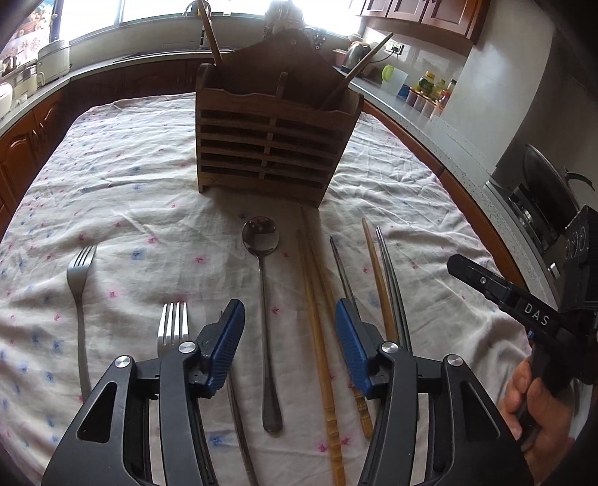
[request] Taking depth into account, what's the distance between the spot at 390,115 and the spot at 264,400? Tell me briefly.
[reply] 79.5 cm or so.
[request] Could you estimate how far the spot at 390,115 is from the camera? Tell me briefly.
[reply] Roughly 61.2 cm.
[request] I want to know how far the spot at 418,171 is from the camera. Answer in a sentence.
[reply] That's 41.6 cm.
